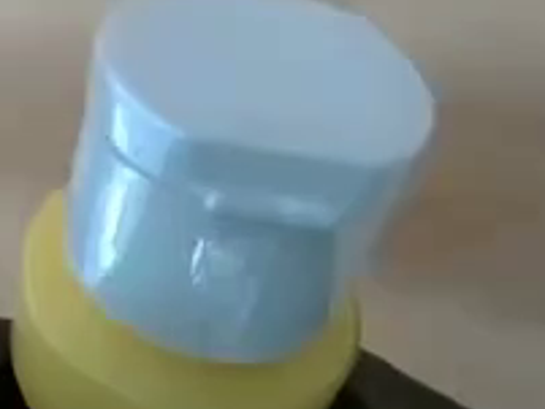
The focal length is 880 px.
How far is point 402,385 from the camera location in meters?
0.091

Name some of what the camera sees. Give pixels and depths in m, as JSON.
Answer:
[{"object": "yellow paint bottle", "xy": [188, 348], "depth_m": 0.075}]

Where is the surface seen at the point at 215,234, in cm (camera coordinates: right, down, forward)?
(-0.5, 0.2, 6.8)

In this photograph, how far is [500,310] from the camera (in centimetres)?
14.7

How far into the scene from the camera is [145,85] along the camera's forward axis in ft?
0.223

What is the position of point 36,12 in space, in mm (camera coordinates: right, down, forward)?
(-45, -37, 163)

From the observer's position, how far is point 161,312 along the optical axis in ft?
0.241

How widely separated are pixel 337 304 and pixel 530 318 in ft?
0.241

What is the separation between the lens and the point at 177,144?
65mm

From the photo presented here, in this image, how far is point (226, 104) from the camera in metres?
0.069

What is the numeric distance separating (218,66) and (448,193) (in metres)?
0.077

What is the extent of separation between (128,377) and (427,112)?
3.3 centimetres

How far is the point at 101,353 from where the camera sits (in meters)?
0.074

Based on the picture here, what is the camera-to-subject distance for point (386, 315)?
0.156 meters

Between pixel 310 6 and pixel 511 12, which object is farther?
pixel 511 12

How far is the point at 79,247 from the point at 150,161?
0.045ft

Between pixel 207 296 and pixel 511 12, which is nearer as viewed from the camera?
pixel 207 296
